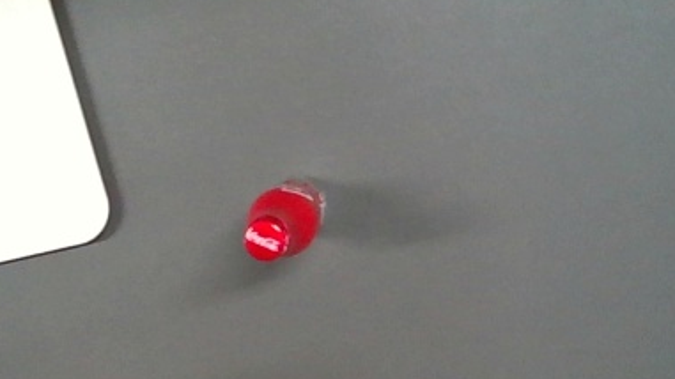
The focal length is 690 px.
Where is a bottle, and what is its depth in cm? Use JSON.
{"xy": [286, 213], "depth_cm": 49.7}
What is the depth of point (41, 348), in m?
0.638
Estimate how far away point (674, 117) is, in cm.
57.9
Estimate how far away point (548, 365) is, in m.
0.629
